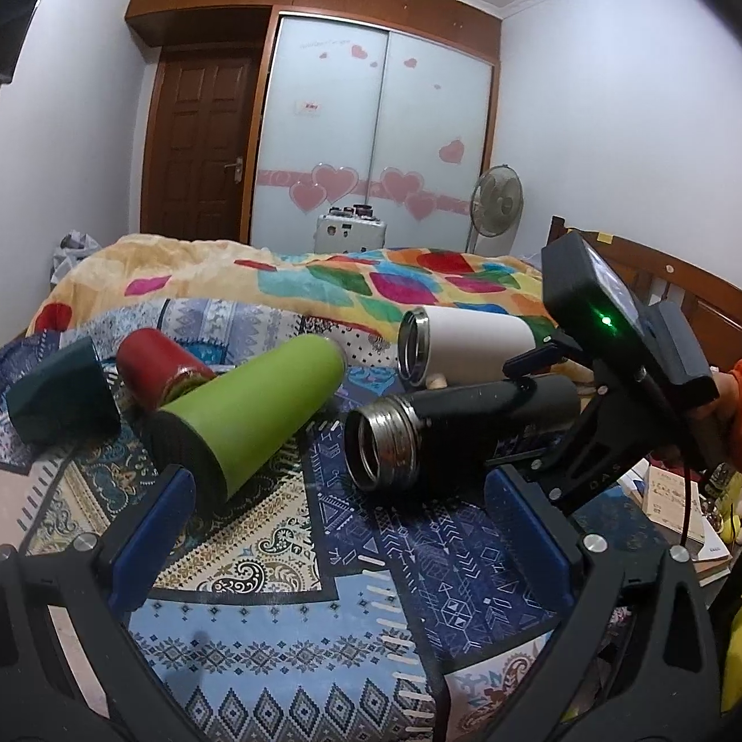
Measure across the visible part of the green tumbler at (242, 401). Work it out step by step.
Actual size ≈ 5.9 cm
Opposite edges: (218, 377), (283, 443)
Size in pixels = √((283 − 218)² + (443 − 377)²) = 93 px
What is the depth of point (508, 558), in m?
0.167
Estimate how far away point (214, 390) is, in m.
0.194
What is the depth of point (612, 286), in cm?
12.1
